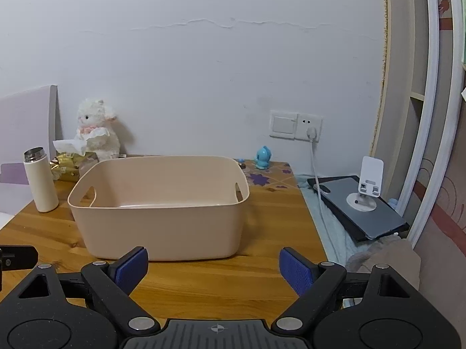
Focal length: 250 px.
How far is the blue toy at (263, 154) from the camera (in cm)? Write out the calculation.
Physical size ~ 7.4 cm
Opposite edges: (260, 169), (265, 146)
Size in the image = sqrt((265 - 260)**2 + (169 - 146)**2) = 24 px
Depth = focal length * physical size / size in the image = 250 * 7.4 / 24 = 77.1 cm
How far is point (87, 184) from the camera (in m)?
0.439
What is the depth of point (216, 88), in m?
0.740
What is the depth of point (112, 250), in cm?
37.5
